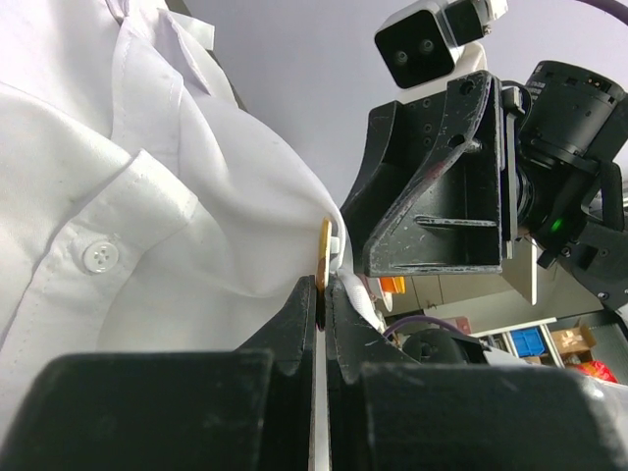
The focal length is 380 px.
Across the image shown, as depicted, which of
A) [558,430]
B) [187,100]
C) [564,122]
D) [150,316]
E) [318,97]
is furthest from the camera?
[318,97]

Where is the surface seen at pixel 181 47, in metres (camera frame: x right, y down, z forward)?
(-0.072, -0.098, 0.197)

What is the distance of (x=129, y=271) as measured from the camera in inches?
5.66

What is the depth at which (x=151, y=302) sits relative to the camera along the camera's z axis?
0.160 metres

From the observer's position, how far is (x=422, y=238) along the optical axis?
0.169 metres

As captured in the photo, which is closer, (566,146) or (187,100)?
(187,100)

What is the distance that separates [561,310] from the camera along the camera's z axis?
306.3 cm

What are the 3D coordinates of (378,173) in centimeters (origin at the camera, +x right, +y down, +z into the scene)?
(3.1, -3.3, 20.4)

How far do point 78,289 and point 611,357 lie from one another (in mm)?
3593

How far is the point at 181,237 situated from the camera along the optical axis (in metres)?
0.163

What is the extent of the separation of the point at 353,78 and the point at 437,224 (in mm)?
282

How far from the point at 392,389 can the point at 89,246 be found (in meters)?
0.129

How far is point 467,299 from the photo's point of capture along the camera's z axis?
3.553m

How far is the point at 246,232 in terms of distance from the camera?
17.8 cm

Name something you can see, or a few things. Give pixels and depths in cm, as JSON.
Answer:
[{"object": "thin gold brooch", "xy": [324, 257], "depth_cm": 14.8}]

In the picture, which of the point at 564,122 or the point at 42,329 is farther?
the point at 564,122

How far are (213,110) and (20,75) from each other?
8.6cm

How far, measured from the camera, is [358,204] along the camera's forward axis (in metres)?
0.190
